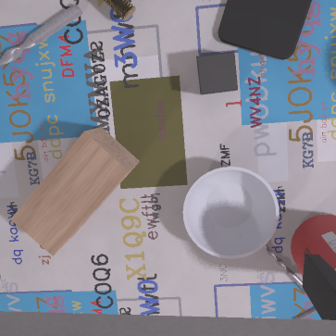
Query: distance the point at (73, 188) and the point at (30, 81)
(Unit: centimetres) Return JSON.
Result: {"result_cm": 12.5}
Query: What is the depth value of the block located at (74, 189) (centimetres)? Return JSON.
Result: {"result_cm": 37.2}
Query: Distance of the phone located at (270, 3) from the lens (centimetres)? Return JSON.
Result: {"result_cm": 37.8}
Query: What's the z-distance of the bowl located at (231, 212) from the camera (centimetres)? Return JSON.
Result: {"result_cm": 41.7}
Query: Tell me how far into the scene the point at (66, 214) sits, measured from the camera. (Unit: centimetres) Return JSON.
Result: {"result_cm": 37.7}
